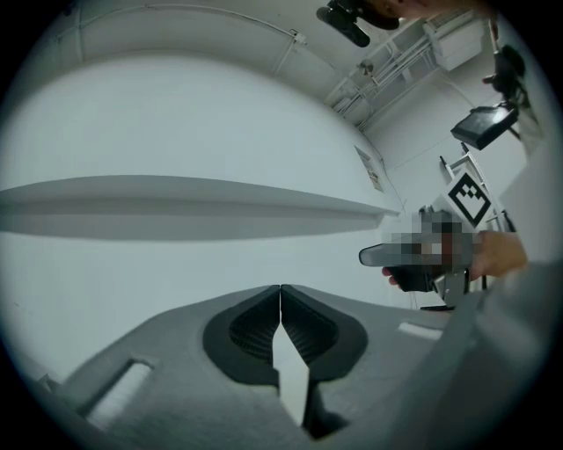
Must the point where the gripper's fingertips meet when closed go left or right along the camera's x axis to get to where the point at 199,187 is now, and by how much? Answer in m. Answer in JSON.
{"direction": "left", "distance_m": 0.281}

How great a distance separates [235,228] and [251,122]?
516 mm

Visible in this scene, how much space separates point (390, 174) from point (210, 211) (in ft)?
8.051

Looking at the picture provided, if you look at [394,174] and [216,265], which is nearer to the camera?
[216,265]

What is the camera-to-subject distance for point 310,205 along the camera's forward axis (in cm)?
73.2

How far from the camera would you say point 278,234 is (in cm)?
62.0

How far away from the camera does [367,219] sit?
1.163 m

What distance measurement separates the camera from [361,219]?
43.23 inches

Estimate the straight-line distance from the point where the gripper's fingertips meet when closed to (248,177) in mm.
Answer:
409

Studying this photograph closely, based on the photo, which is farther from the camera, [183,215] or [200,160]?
[183,215]

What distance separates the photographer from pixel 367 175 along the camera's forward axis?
1.149m

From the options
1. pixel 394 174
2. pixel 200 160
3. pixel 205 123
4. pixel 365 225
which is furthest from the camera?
pixel 394 174

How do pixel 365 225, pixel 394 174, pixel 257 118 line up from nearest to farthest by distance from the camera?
pixel 257 118 → pixel 365 225 → pixel 394 174

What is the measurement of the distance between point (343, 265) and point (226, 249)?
694mm

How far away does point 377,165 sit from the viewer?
63.60 inches

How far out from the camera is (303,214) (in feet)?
2.434

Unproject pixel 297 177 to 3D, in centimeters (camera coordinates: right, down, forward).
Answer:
(7.1, -20.2, 57.0)

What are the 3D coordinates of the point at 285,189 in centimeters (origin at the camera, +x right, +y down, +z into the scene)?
(1.5, -13.4, 51.2)

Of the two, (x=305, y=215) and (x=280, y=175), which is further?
(x=305, y=215)

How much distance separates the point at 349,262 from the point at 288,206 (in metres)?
0.564

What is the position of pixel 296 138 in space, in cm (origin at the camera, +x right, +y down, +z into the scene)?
(8.9, -49.8, 69.7)

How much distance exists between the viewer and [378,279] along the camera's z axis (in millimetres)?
964

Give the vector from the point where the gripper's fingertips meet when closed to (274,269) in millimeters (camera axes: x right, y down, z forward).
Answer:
(-41, 145, 442)

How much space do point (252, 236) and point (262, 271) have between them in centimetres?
14.9

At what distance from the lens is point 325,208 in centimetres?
83.6

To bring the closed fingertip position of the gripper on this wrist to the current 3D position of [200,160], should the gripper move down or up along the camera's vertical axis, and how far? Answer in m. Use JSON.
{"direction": "up", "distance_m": 0.257}

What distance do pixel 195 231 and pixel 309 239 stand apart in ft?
1.764
